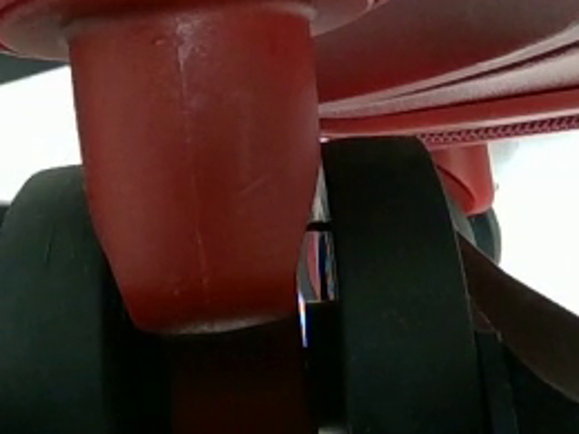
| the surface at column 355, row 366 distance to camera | 8.4 centimetres. |
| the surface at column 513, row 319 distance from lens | 9.2 centimetres. |
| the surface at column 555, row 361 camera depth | 8.1 centimetres. |
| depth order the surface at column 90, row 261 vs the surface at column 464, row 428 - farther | The surface at column 90, row 261. |
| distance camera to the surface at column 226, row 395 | 8.9 centimetres. |
